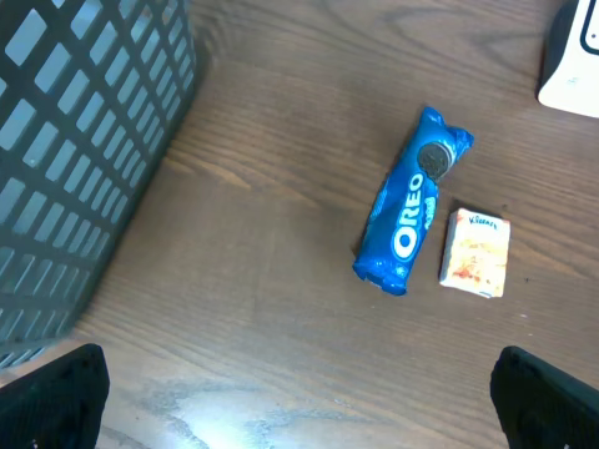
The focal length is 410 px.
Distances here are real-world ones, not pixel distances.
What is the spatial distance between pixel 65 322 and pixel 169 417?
12.5 centimetres

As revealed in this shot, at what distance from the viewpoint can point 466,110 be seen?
45.0cm

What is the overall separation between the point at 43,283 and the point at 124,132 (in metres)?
0.127

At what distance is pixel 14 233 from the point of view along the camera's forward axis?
236mm

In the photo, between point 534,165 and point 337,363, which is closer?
point 337,363

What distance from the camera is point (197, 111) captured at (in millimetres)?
449

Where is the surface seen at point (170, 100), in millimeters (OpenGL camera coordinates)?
(-121, 116, -378)

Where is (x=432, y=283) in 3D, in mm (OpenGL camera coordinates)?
(130, -58, -398)

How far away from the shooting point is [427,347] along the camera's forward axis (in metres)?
0.382

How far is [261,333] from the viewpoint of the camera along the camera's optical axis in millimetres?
384

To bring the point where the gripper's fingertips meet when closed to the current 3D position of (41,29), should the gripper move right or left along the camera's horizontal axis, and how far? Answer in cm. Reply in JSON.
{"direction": "left", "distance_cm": 12.4}

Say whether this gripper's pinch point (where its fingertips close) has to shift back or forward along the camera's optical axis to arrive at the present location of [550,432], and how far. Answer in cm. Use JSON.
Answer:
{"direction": "back", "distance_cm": 1.9}

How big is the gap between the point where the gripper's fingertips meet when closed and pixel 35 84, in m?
0.202

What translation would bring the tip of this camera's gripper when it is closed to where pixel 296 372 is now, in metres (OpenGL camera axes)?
(-0.002, -0.103, -0.280)

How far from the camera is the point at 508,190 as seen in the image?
0.425m

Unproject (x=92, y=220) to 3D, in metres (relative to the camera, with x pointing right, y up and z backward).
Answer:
(-0.166, 0.004, -0.324)

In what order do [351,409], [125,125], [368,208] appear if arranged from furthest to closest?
[368,208]
[351,409]
[125,125]

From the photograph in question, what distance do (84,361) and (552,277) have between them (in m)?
0.431

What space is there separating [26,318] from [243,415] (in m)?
0.196

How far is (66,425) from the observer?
0.083 m

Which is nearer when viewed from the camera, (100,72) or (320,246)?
(100,72)

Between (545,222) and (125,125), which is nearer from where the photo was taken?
(125,125)

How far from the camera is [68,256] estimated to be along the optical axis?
309 mm

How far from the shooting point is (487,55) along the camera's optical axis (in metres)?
0.470

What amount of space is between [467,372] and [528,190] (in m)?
0.199

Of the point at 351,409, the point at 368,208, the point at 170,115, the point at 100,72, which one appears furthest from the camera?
the point at 368,208

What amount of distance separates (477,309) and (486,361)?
0.047 meters
